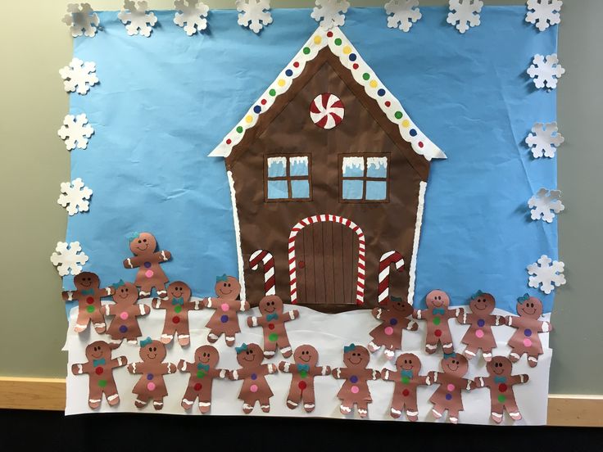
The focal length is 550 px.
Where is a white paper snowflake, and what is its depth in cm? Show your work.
Location: (79, 76)
Endpoints: (63, 79), (95, 71)
Apparent size = √((95 - 63)² + (79 - 71)²) = 33 px
Physical size ≈ 10.2 cm
Distance = focal length · physical size / apparent size = 550 · 10.2 / 33 = 170.0 cm
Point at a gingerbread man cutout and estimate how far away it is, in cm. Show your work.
Location: (101, 372)
Endpoints: (99, 341), (100, 405)
Apparent size = √((100 - 99)² + (405 - 341)²) = 64 px
Physical size ≈ 19.9 cm
Distance = focal length · physical size / apparent size = 550 · 19.9 / 64 = 171.0 cm
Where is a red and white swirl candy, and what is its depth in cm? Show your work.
Location: (326, 110)
Endpoints: (326, 92), (327, 128)
Apparent size = √((327 - 326)² + (128 - 92)²) = 36 px
Physical size ≈ 10.8 cm
Distance = focal length · physical size / apparent size = 550 · 10.8 / 36 = 165.0 cm
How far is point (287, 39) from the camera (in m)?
1.655
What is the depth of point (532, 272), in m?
1.649
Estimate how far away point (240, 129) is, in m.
1.661
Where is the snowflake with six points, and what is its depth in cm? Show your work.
Location: (546, 274)
Endpoints: (529, 277), (562, 272)
Apparent size = √((562 - 529)² + (277 - 272)²) = 33 px
Physical size ≈ 9.9 cm
Distance = focal length · physical size / apparent size = 550 · 9.9 / 33 = 165.0 cm
